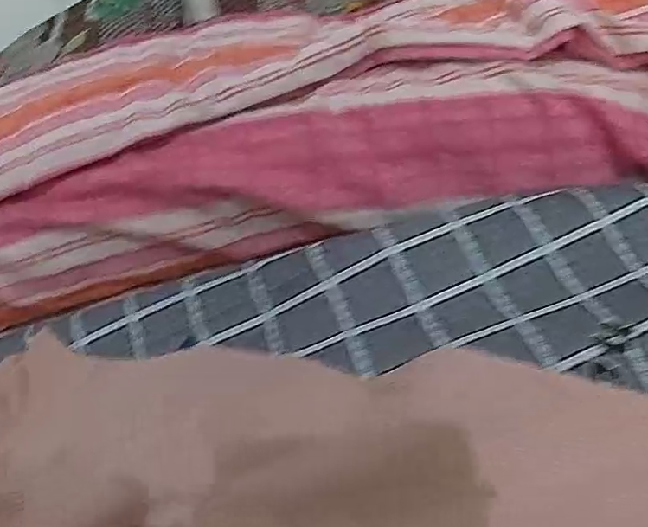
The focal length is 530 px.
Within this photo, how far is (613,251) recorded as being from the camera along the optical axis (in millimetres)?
282

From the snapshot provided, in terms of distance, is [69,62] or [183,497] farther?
[69,62]

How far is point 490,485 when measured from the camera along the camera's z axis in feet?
0.577

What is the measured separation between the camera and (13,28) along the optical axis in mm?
523

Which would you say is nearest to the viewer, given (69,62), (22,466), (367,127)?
(22,466)

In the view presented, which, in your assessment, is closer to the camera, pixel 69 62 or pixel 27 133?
pixel 27 133

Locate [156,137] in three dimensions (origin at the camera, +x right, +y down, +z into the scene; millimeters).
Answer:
(-112, -92, 354)

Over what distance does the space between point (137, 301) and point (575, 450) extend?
283mm

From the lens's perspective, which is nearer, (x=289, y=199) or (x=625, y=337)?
(x=625, y=337)

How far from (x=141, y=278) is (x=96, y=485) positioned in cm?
18.1

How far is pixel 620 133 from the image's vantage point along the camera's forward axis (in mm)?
327

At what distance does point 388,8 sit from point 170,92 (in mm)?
193

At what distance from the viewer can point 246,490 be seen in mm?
212

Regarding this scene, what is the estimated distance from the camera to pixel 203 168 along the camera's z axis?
35.1cm

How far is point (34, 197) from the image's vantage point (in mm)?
364

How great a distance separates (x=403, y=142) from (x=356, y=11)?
17.4 cm

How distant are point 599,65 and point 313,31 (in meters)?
0.218

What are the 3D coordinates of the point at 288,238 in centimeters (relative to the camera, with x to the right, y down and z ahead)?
(-2.4, -1.7, 36.5)

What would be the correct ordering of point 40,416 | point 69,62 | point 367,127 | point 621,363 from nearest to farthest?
point 621,363 → point 40,416 → point 367,127 → point 69,62

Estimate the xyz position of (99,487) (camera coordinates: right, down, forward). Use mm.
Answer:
(-112, 109, 232)

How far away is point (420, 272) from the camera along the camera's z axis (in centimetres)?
31.0

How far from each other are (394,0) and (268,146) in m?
0.200

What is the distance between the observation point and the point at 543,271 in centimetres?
28.9
